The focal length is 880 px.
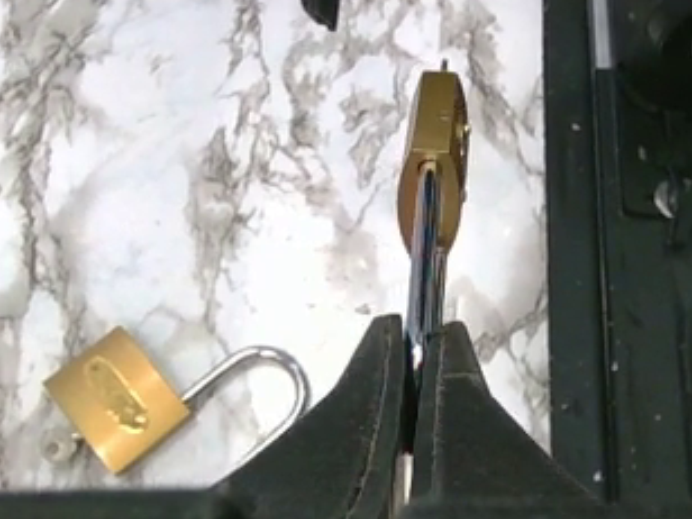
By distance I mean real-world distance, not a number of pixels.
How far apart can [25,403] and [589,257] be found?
33.4cm

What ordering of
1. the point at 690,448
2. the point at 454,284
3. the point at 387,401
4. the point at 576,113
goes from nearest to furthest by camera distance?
the point at 387,401
the point at 690,448
the point at 454,284
the point at 576,113

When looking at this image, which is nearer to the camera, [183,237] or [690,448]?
[690,448]

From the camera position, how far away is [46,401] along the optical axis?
0.513 metres

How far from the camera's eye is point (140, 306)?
531 mm

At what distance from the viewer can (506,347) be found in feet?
1.659

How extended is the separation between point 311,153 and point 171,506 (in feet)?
1.738

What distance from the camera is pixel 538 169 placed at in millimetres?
549

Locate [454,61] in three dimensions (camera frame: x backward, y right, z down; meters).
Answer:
(-0.583, 0.074, -0.133)

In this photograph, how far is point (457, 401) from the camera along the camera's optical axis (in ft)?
0.345

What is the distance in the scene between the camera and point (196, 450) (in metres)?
0.496

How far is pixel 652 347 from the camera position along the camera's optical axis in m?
0.500

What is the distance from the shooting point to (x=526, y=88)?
572 mm

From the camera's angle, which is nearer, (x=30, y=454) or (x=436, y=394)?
(x=436, y=394)

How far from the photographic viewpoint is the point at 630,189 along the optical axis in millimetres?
532

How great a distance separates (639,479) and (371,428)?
420 millimetres

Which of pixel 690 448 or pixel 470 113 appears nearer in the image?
pixel 690 448

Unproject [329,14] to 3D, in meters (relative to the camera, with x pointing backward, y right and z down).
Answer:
(-0.210, -0.004, -0.058)

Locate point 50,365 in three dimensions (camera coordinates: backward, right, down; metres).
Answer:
(-0.521, -0.164, 0.059)

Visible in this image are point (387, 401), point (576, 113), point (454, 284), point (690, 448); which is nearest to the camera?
point (387, 401)

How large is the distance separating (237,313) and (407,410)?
42.4 cm

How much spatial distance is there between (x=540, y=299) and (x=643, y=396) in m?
0.081
